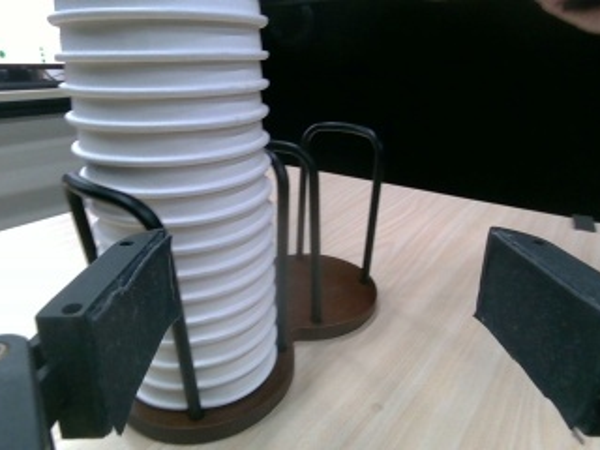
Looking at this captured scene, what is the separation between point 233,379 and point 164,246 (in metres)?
0.130

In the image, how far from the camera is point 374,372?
248 millimetres

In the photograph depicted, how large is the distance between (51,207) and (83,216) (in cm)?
150.0

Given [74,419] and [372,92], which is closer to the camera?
[74,419]

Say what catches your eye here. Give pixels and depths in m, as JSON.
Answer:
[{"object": "holder", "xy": [330, 297], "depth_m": 0.303}]

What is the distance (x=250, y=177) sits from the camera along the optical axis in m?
0.176

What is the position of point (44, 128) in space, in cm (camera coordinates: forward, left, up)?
(137.3, 88.7, 33.4)

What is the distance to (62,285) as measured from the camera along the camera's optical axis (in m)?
0.339

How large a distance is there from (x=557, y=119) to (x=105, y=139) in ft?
2.454

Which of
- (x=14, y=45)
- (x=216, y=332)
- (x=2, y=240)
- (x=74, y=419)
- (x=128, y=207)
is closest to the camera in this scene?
(x=74, y=419)

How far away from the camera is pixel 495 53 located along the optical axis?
28.83 inches

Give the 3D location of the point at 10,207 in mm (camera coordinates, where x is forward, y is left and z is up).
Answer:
(1349, 990, 61)

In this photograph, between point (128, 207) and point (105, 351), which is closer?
point (105, 351)

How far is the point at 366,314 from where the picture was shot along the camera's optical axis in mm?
289

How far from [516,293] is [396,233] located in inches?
14.26

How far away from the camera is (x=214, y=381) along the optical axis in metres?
0.199

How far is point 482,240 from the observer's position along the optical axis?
1.407 ft

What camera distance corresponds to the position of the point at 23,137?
1330mm
